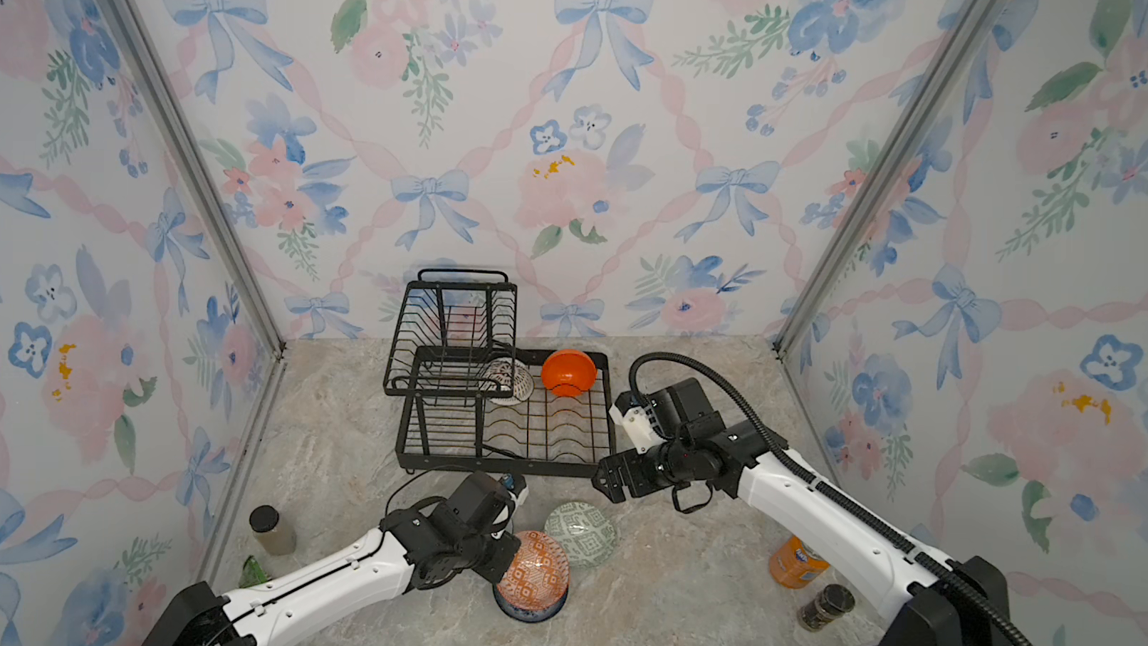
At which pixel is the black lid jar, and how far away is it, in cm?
(265, 523), 84.4 cm
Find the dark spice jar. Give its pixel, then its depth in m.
(822, 610), 0.786 m
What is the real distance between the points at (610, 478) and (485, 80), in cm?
65.2
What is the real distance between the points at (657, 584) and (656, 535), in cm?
8.8
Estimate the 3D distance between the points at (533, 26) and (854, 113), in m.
0.546
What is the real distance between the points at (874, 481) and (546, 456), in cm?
60.2
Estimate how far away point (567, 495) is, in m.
0.988
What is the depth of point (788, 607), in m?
0.863
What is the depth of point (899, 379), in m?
0.918
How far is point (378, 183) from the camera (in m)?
0.972
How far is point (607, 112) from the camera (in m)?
0.887
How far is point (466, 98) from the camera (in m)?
0.866
